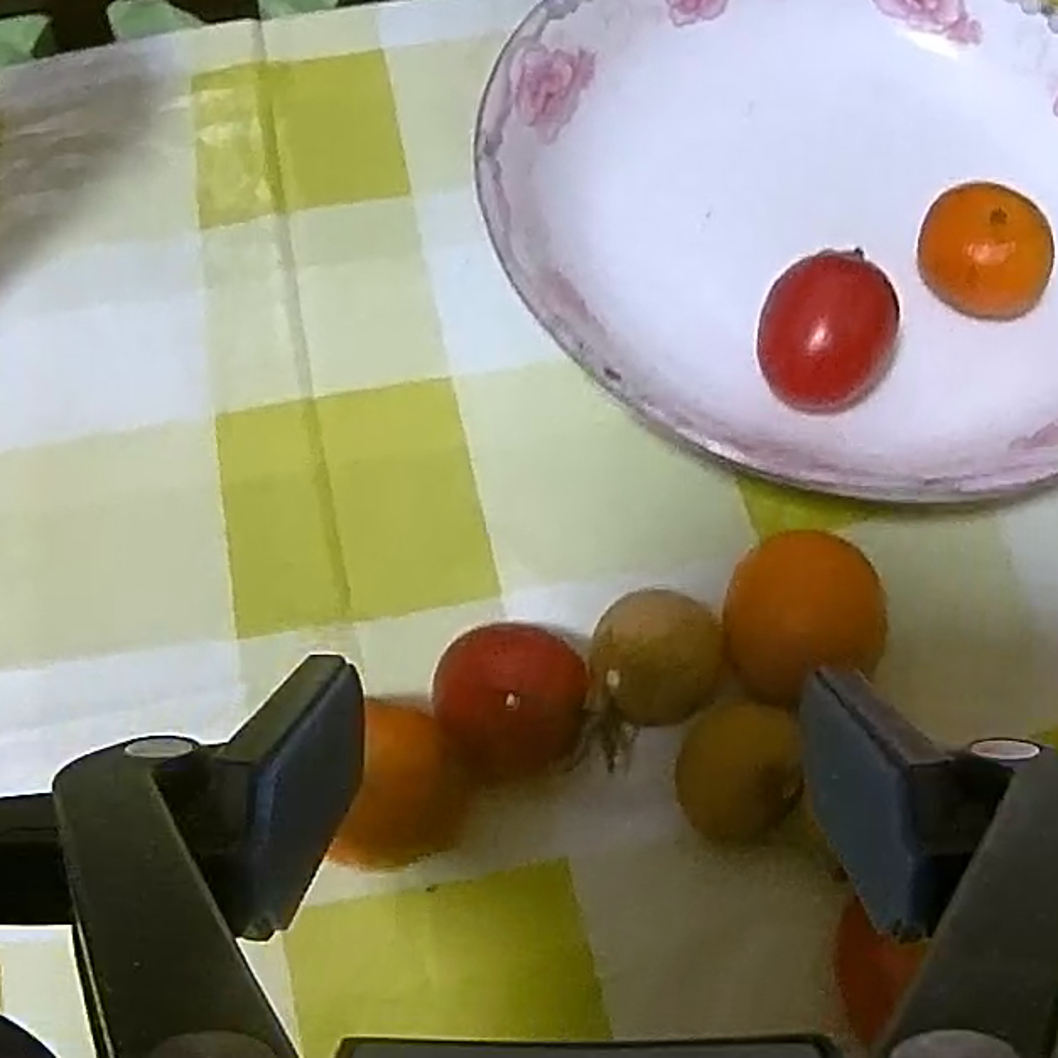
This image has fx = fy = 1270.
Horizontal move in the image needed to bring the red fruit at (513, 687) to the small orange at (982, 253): right.
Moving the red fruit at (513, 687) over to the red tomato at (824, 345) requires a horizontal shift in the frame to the right.
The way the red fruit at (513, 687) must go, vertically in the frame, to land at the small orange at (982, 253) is up.
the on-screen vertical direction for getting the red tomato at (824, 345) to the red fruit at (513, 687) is down
